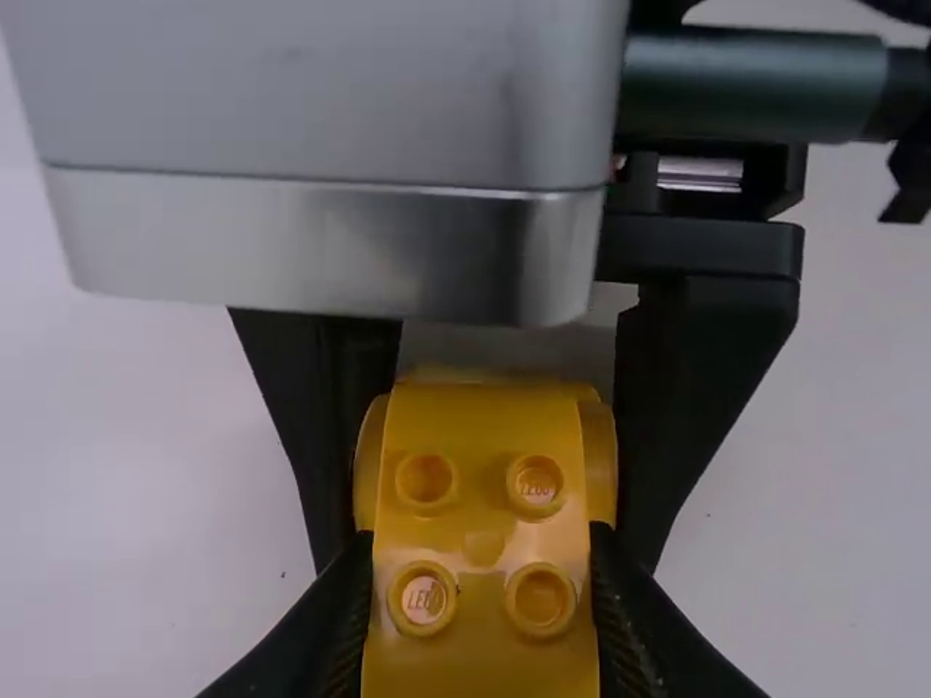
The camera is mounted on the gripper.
Q1. What left-right and up-down translation of the end effector aligns it with the yellow block located at (x=483, y=479), leaving depth alone?
A1. right 0 centimetres, up 2 centimetres

Q2. I'd like the distance from the camera to the yellow block located at (x=483, y=479).
A2. approximately 9 centimetres

